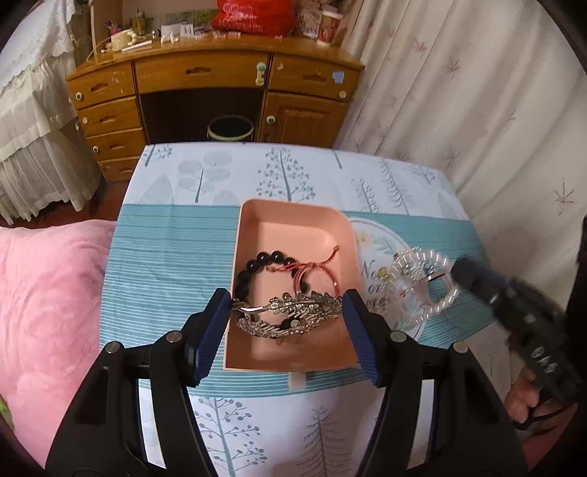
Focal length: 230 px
Do you think the surface at [148, 134] or the surface at [413, 198] is closer to the camera? surface at [413, 198]
Do you think the surface at [156, 207] or the surface at [193, 52] is closer to the camera? surface at [156, 207]
Do you think the surface at [300, 149] or the surface at [382, 115] is closer to the camera? surface at [300, 149]
So how far away from us is the surface at [236, 410] in this picture in m? Round it. 0.17
need distance the surface at [382, 115] to the surface at [148, 134]
[m] Round it. 1.00
What is the direct line distance between the surface at [156, 207] and the surface at [413, 198] in m? Round it. 0.44
